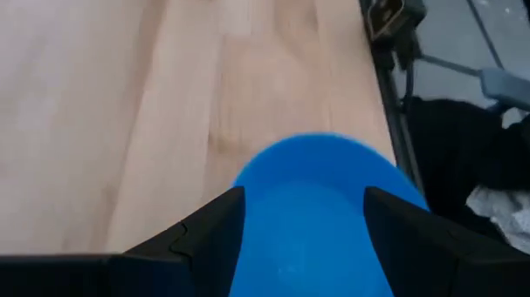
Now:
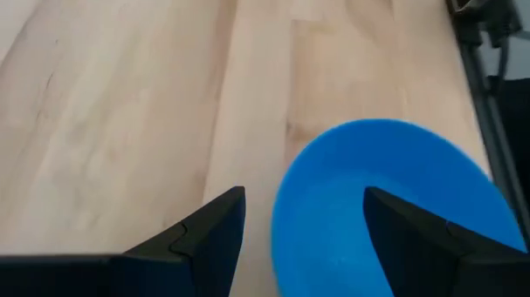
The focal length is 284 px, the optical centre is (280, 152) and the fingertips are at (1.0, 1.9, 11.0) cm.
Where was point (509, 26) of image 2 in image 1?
[413, 54]
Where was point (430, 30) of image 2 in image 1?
[351, 52]
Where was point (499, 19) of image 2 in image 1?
[406, 47]
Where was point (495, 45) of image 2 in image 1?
[403, 69]
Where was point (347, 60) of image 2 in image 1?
[274, 76]
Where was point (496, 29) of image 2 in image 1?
[404, 56]
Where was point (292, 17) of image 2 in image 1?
[221, 32]
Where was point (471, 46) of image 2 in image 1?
[385, 71]
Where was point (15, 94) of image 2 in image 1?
out of view
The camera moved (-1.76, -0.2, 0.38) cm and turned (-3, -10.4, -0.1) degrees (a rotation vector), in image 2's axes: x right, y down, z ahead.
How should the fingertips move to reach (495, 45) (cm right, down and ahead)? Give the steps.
Match in image 1: (403, 69)
Lens distortion: small, but the shift is too small to rely on once the turn is undone
Estimated depth ≈ 25.3 cm
Right of the camera ≈ 19.4 cm
Down from the camera ≈ -9.7 cm
Offset = (right, down, depth) − fingertips = (19.4, -9.7, 25.3) − (1.0, 1.9, 11.0) = (18.4, -11.6, 14.3) cm
Between the fingers? no
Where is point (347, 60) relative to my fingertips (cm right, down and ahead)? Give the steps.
Match in image 1: (274, 76)
Lens distortion: small
With the camera's turn undone = (274, 76) rotated by (3, 10.4, 0.1) degrees = (326, 59)
Parallax in x = 326 − 347 = -21 px
Pixels from centre = 326 − 280 = 46 px
Depth = (focal length × move right − pixels from centre × move ahead) / parallax = (284 × (-1.76) − 46 × 0.38) / (-21) = (-499.84 − 17.48) / (-21) = -517.32 / (-21) = 24.6 cm
Right of the camera = (x − centre x) × depth / focal length = (347 − 280) × 24.6 / 284 = 5.8 cm
Down from the camera = (y − centre y) × depth / focal length = (60 − 152) × 24.6 / 284 = -8.0 cm
Offset = (right, down, depth) − fingertips = (5.8, -8.0, 24.6) − (1.0, 1.9, 11.0) = (4.8, -9.9, 13.6) cm
Between the fingers? no
